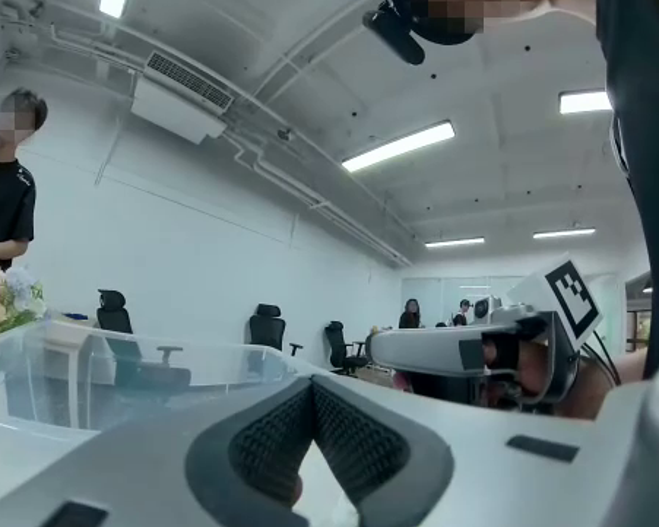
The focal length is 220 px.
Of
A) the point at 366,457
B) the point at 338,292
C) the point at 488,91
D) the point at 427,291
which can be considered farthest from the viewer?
the point at 427,291

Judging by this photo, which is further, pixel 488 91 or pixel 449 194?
pixel 449 194

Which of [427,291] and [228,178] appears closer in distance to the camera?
[228,178]

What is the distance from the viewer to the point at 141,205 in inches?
72.64

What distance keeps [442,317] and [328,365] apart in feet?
10.047

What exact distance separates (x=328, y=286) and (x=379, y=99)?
298.9cm

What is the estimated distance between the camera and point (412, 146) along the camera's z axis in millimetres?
1990

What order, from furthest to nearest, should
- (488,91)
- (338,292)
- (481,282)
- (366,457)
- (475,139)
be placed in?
1. (481,282)
2. (338,292)
3. (475,139)
4. (488,91)
5. (366,457)

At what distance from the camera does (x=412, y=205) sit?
4873 millimetres

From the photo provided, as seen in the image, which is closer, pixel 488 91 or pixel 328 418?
pixel 328 418

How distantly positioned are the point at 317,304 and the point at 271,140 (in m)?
2.624

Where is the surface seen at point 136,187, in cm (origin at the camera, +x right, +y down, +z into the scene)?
(-205.3, -83.5, 180.3)

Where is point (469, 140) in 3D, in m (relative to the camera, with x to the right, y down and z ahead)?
(2.090, -1.802, 2.755)

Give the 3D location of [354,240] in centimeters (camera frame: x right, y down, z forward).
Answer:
(53.1, -49.9, 467.1)

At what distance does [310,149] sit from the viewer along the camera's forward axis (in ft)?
9.937

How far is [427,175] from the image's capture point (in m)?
3.762

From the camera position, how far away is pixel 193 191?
230.5 cm

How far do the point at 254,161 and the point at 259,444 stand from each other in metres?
2.849

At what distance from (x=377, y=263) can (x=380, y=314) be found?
4.111 ft

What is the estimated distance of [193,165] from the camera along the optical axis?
229.5 centimetres

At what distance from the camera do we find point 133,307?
1737 millimetres

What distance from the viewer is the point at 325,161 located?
3343mm

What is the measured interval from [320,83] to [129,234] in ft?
8.889
